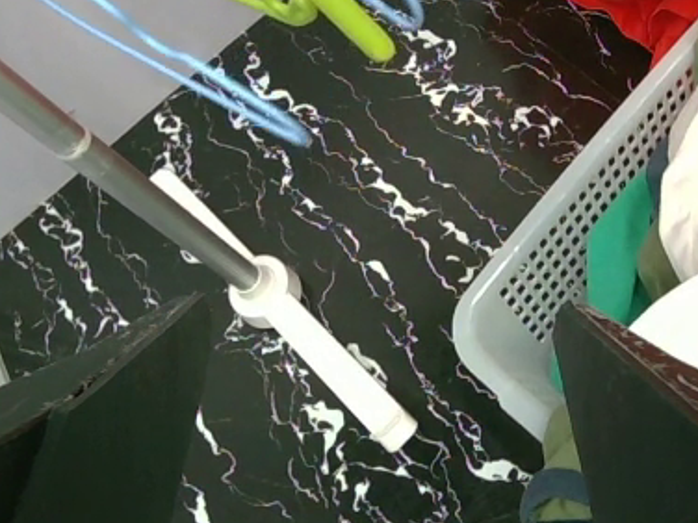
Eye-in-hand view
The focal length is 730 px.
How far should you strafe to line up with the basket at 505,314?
0.077 m right.
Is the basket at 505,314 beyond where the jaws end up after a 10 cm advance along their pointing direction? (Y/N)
Y.
